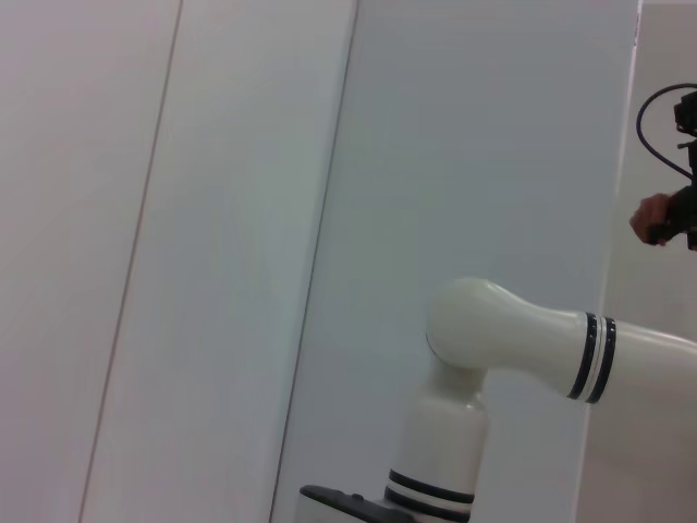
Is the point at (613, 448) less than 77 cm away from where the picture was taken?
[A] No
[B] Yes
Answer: A
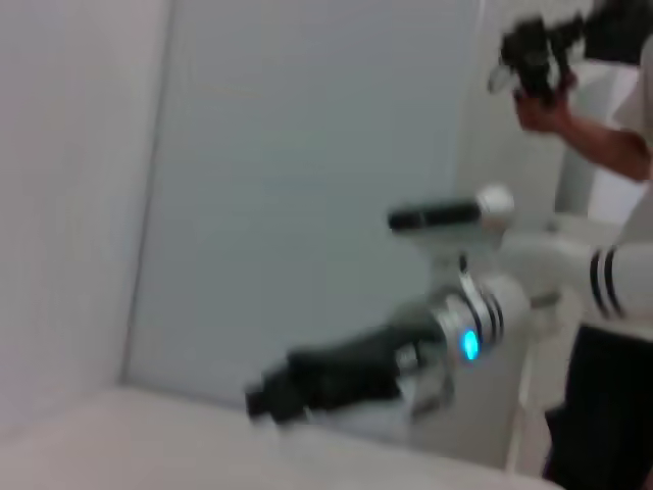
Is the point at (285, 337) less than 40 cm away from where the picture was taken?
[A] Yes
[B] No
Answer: B
